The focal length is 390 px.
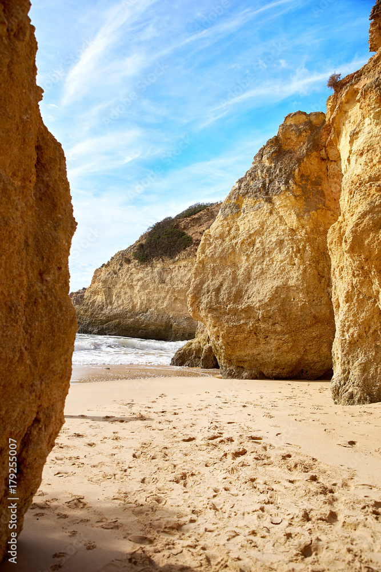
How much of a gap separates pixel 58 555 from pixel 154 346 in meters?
16.9

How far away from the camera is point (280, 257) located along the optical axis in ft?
28.2

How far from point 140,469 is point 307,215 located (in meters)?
7.05

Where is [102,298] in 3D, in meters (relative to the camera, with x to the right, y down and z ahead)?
(-5.88, 0.86, 26.23)

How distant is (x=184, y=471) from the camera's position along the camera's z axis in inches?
105

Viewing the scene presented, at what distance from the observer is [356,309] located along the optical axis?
195 inches

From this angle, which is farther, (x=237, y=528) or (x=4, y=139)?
(x=237, y=528)

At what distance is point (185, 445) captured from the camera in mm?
3197

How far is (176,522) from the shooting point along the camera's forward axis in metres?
2.01

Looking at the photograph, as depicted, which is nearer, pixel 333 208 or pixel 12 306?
pixel 12 306

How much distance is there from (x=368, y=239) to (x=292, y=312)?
379cm

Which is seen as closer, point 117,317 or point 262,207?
point 262,207

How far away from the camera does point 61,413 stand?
1.91 metres

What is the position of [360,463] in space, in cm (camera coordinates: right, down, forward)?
(118, 123, 272)

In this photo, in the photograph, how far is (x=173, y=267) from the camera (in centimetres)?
2500

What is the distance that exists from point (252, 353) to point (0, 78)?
25.3 ft

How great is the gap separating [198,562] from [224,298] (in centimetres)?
742

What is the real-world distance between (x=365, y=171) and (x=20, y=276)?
15.3ft

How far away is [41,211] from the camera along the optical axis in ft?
6.35

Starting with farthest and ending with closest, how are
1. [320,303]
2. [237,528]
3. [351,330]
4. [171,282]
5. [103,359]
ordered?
[171,282], [103,359], [320,303], [351,330], [237,528]

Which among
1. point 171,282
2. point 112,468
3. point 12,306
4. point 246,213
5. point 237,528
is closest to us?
point 12,306

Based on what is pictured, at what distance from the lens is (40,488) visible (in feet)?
7.73

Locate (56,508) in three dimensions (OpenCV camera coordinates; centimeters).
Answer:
(-72, 119, 210)
